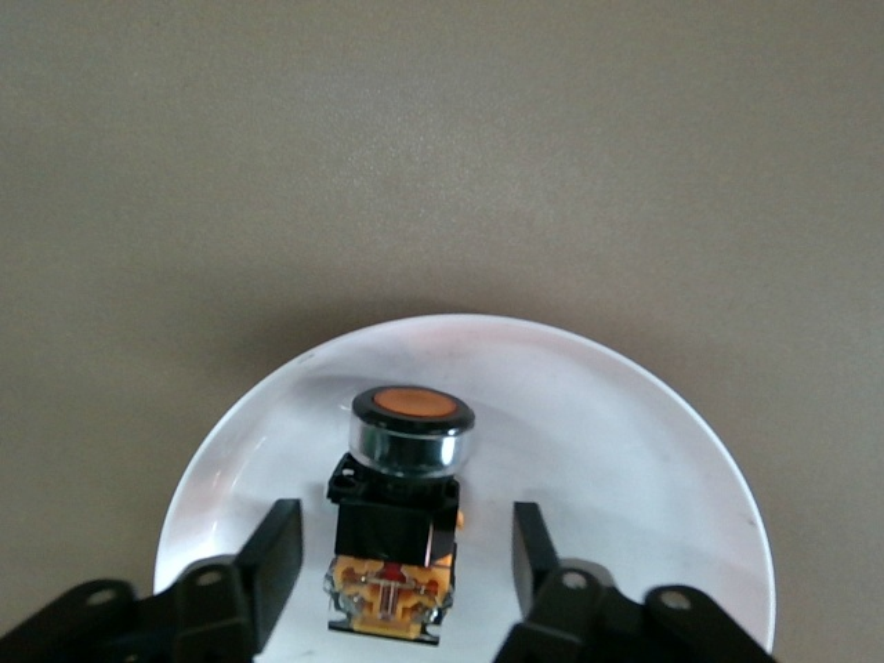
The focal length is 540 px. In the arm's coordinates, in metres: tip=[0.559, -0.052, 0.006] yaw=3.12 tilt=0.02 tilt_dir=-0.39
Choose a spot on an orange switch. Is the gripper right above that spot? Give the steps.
Orange switch: at (399, 518)
Going straight down, the gripper lands at: (410, 528)
Offset right in the picture ≈ -0.001 m
Offset up in the picture ≈ 0.013 m
Picture right, in the arm's axes = (cos(yaw), sin(yaw)) = (cos(3.12), sin(3.12)) = (-1.000, 0.022)
Picture up, in the arm's axes = (-sin(yaw), cos(yaw)) = (-0.022, -1.000)
Move = offset right · picture right + offset up · picture up = -0.001 · (-1.000, 0.022) + 0.013 · (-0.022, -1.000) = (0.001, -0.013) m
Goal = tip + move = (0.559, -0.052) + (0.001, -0.013) = (0.560, -0.065) m
Distance to move = √(0.001² + (-0.013)²) = 0.013 m
Lined up (within 0.02 m)? 0.013 < 0.02, so yes
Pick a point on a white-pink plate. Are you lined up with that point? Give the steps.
White-pink plate: at (649, 456)
Going straight down, the gripper lands at: (410, 528)
Offset right in the picture ≈ 0.073 m
Offset up in the picture ≈ 0.022 m
Picture right, in the arm's axes = (cos(yaw), sin(yaw)) = (cos(3.12), sin(3.12)) = (-1.000, 0.022)
Picture up, in the arm's axes = (-sin(yaw), cos(yaw)) = (-0.022, -1.000)
Move = offset right · picture right + offset up · picture up = 0.073 · (-1.000, 0.022) + 0.022 · (-0.022, -1.000) = (-0.073, -0.020) m
Goal = tip + move = (0.559, -0.052) + (-0.073, -0.020) = (0.486, -0.072) m
Distance to move = √((-0.073)² + (-0.020)²) = 0.076 m
Lined up (within 0.02 m)? 0.076 ≥ 0.02, so no
